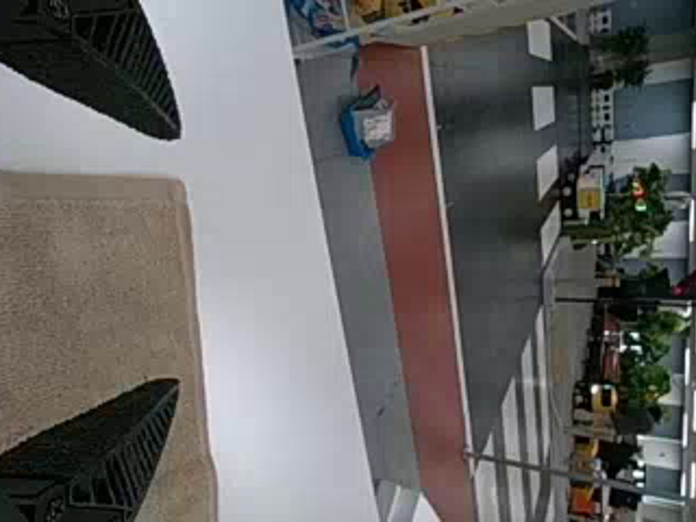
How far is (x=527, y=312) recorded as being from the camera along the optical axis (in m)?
5.502

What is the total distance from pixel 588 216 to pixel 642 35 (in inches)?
255.99

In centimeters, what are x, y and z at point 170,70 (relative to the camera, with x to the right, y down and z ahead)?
(-12.5, -13.4, 33.5)

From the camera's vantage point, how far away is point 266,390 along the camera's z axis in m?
0.418

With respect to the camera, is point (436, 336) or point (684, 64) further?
point (684, 64)

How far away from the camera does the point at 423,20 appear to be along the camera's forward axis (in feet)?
6.555

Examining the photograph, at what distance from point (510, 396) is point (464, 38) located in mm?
3370

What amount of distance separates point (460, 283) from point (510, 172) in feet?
6.383

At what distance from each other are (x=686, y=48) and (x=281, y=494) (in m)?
14.339

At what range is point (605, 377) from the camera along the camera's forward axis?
31.510 ft

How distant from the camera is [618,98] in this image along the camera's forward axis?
11852mm

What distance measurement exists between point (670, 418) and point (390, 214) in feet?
36.212

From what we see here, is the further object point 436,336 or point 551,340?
point 551,340

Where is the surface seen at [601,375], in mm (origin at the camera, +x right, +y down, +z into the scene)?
(5377, 2424, 9732)

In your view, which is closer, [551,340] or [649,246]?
[551,340]

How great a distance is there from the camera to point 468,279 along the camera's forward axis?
11.847 ft

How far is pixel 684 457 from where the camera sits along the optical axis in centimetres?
972.8

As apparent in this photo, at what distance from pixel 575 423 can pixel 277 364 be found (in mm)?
9205

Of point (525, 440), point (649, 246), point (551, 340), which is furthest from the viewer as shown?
point (649, 246)

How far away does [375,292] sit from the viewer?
2.305 m

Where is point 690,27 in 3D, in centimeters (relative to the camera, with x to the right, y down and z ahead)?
(809.9, -554.0, 1066.1)

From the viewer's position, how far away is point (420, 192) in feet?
9.263

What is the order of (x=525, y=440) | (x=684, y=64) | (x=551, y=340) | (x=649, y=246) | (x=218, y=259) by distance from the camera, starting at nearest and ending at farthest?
(x=218, y=259), (x=525, y=440), (x=551, y=340), (x=649, y=246), (x=684, y=64)
